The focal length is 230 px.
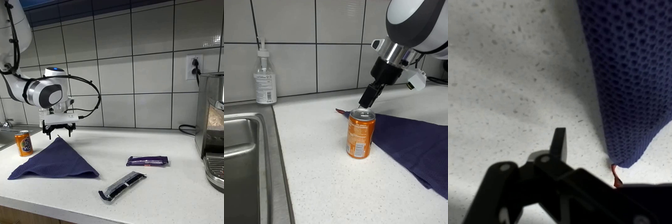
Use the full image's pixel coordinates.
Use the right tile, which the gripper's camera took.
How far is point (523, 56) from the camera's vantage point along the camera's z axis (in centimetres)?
15.2

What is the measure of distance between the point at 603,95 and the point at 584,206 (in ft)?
0.262

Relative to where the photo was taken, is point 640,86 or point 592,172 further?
point 592,172

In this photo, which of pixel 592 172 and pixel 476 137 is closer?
pixel 476 137

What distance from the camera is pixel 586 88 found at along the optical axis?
169mm

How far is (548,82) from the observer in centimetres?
16.5

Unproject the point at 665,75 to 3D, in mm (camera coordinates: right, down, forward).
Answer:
(68, -23, 140)

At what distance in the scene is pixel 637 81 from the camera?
0.436 feet

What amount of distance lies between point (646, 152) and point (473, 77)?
6.58 inches

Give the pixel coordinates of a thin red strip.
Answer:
(616, 178)

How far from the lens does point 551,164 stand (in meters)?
0.107

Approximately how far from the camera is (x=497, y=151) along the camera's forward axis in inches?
8.43

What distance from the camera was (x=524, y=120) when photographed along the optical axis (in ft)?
0.621

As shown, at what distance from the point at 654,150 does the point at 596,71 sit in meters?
0.122

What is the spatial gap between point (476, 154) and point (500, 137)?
0.034 m

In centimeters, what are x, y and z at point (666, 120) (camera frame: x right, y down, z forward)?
(8.6, 0.7, 17.6)

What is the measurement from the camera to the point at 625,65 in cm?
12.5

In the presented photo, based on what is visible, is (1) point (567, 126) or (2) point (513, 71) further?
(1) point (567, 126)
